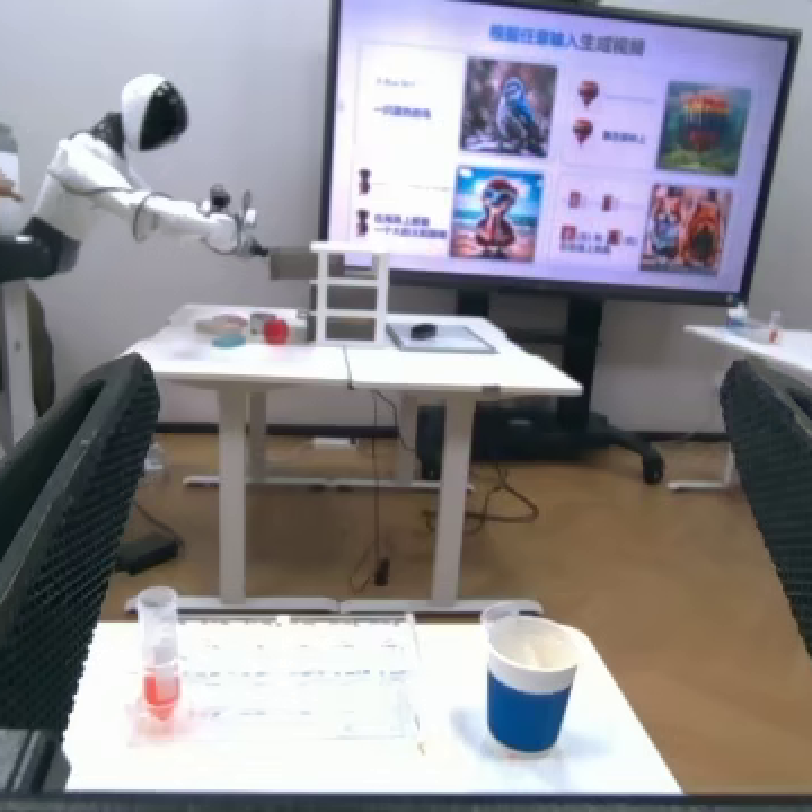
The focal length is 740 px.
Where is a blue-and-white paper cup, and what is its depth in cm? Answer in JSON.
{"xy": [533, 643], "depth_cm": 59.9}
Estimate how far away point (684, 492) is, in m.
3.116
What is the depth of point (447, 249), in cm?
311.5
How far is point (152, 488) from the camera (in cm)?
287.2
